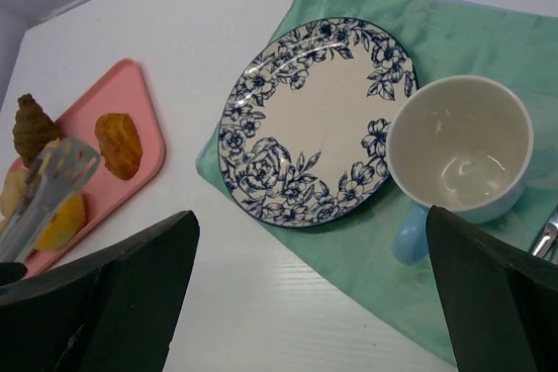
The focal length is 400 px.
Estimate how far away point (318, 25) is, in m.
0.41
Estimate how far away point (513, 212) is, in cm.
29.3
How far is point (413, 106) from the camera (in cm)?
24.8
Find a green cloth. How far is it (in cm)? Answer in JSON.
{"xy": [547, 57], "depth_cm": 31.0}
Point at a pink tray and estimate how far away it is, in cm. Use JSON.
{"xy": [119, 91], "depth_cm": 57.6}
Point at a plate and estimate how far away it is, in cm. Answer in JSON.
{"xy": [310, 109], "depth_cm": 39.9}
